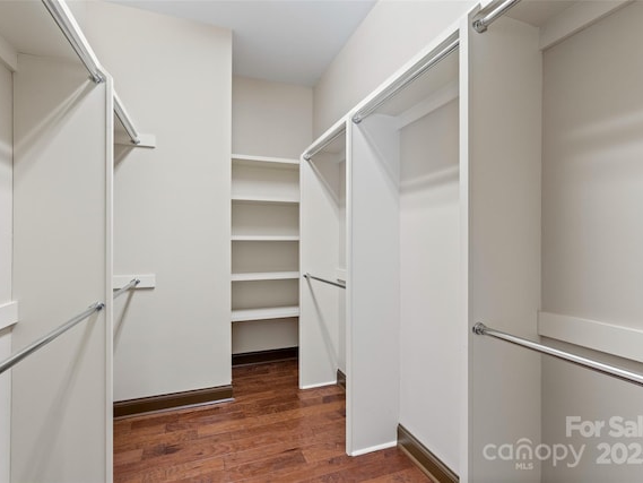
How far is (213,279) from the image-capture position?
2.35 meters

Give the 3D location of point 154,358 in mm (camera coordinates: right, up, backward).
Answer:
(-1150, -801, -2229)

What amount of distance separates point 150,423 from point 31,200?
1.51 meters

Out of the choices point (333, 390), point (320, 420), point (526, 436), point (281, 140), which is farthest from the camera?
point (281, 140)

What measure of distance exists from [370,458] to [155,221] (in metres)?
1.96

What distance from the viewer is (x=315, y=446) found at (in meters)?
1.80

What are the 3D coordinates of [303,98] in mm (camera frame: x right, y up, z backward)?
(-176, 1398, -3181)

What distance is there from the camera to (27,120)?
134 centimetres

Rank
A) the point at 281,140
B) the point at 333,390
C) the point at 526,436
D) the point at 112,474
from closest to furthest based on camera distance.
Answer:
the point at 526,436 → the point at 112,474 → the point at 333,390 → the point at 281,140

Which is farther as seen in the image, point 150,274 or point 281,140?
point 281,140

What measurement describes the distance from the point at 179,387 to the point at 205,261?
2.94 ft

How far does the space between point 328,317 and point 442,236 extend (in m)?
1.33

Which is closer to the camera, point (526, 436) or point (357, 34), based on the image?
point (526, 436)

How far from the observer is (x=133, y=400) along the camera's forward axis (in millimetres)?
2170

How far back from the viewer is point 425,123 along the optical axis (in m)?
1.63

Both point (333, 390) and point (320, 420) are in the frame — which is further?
point (333, 390)

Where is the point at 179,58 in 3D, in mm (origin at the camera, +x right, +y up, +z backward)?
(-999, 1285, -2274)

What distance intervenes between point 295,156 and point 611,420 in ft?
9.26

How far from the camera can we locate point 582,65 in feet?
3.26

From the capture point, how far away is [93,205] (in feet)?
4.56

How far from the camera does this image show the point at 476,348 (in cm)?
96

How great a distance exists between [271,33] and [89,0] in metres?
1.17

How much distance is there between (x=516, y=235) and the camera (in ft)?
3.40
